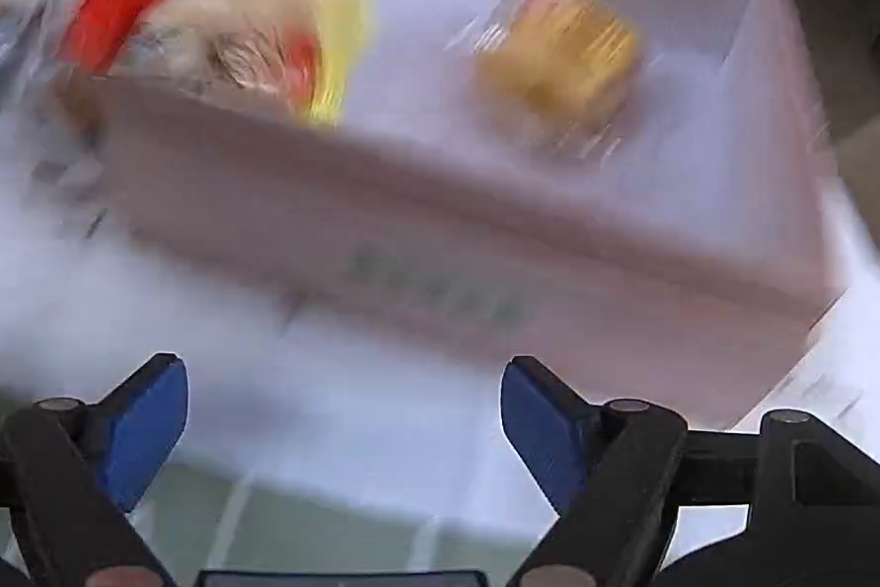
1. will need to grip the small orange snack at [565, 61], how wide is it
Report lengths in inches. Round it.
2 in.
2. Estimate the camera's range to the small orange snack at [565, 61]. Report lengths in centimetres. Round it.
26 cm.
